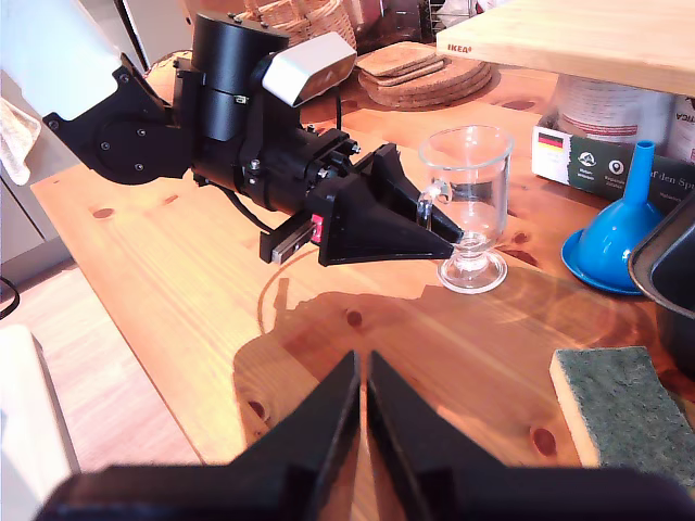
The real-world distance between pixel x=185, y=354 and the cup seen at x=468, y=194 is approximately 26.2 centimetres.
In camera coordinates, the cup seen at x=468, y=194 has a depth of 34.0 centimetres.
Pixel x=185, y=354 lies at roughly 41.2 centimetres from the camera.
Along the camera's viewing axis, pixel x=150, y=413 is 157.4 centimetres out.
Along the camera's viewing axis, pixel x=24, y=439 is 36.5 centimetres out.
